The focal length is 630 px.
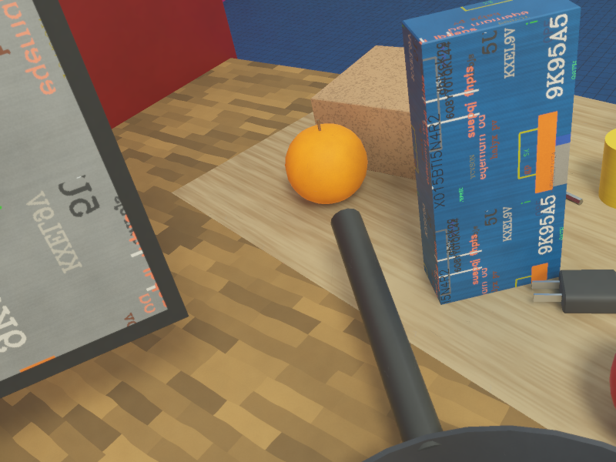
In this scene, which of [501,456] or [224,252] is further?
[224,252]

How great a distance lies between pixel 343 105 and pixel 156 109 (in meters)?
0.331

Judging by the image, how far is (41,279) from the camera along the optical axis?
30.0cm

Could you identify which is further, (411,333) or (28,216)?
(411,333)

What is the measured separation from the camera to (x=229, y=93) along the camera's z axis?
0.806m

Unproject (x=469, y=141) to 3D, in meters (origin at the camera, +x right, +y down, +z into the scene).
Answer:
(0.095, -0.053, 0.368)

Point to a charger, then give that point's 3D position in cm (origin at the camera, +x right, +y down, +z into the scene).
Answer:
[581, 291], at (17.8, 3.9, 40.8)

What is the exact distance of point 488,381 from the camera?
1.265ft

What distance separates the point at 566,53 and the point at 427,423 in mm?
213

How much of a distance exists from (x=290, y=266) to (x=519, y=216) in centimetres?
18.6

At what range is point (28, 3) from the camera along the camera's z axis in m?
0.240

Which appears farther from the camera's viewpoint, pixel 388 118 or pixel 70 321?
pixel 388 118

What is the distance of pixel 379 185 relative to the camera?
57.7 centimetres

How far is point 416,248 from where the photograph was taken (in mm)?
497

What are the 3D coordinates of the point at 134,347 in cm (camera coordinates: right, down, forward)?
(-12.9, 8.7, 46.6)

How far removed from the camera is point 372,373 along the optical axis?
40.7 centimetres

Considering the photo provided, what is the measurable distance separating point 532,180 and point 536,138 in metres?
0.030

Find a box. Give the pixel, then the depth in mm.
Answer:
(491, 140), 370 mm

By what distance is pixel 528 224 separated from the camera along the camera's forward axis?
41.1 cm
